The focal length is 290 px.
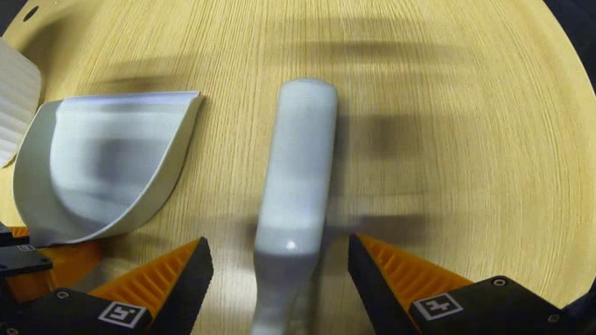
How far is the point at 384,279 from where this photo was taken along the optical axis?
11.1 cm

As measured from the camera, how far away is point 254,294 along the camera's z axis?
0.181 metres

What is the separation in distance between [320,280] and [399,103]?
157 mm

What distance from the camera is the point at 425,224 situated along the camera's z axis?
181mm

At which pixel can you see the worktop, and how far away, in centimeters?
(452, 93), 20.0 centimeters

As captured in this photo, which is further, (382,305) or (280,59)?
(280,59)

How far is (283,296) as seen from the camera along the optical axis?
14.5cm

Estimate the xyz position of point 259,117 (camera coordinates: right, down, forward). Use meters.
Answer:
(-0.029, -0.043, 0.209)

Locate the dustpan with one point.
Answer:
(106, 166)

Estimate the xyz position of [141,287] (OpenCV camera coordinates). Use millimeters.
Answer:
(-64, 62, 97)

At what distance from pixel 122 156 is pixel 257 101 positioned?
128 mm

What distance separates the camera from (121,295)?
0.088m

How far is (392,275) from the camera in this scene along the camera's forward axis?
113 millimetres

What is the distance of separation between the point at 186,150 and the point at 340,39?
0.170 metres

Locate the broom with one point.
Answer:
(290,197)

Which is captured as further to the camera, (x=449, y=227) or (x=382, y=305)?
(x=449, y=227)

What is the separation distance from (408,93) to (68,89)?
0.358 meters

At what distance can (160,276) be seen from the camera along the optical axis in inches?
4.22

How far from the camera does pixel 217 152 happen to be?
20.5 centimetres
